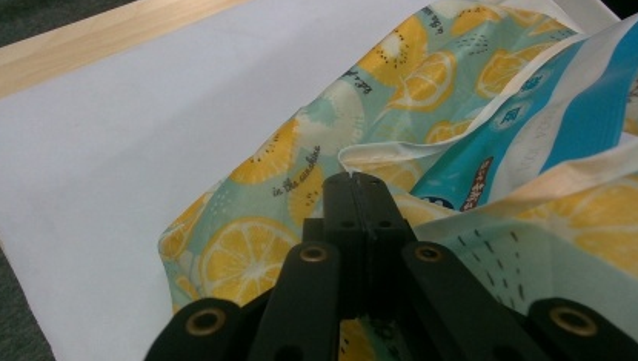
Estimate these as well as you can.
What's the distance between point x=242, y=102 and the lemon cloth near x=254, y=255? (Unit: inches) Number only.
8.6
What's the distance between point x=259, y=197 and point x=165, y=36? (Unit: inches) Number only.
10.9
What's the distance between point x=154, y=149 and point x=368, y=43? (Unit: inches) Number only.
10.6
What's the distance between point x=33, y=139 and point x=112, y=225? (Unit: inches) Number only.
4.4
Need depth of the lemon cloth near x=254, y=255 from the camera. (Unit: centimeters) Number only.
17.3
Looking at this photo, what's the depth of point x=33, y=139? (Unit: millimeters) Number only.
300
